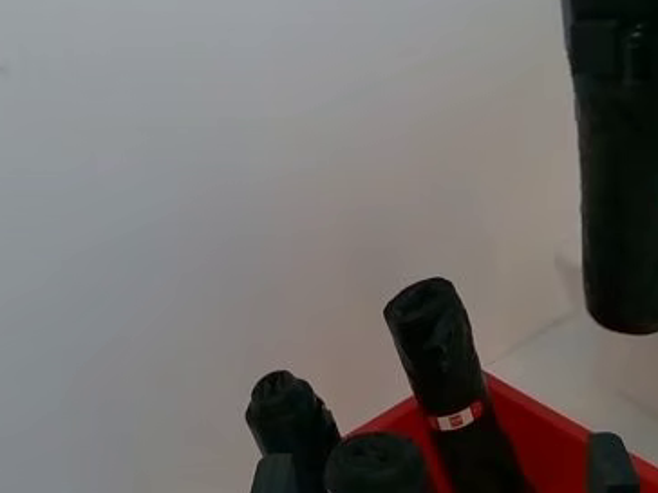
Q: the depth at the spot at (x=413, y=96) (mm)? Just the number.
A: 547
Q: the depth at the spot at (x=111, y=360) (mm)? Just the number.
A: 500
Q: the depth at the spot at (x=210, y=389) (mm)? Just the number.
A: 531
Q: the depth at the spot at (x=322, y=96) (mm)? Just the number.
A: 520
Q: the depth at the spot at (x=441, y=342) (mm)? Just the number.
A: 387
Q: the depth at the spot at (x=235, y=80) (mm)? Just the number.
A: 495
